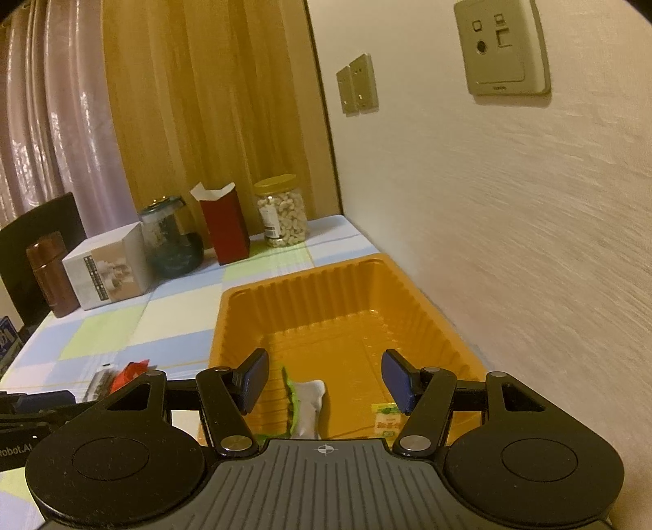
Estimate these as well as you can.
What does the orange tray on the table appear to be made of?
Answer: It appears to be made of plastic.
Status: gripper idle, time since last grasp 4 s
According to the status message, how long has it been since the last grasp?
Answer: It has been 4 s since the last grasp.
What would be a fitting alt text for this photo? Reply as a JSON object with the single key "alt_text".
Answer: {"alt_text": "A black gripper in front of an orange tray holding small packets, on a table with a checked cloth beside a pale wall."}
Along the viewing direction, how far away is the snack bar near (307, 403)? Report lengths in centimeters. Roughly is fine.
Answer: Roughly 26 cm
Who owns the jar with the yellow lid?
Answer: Can't tell from the photo.
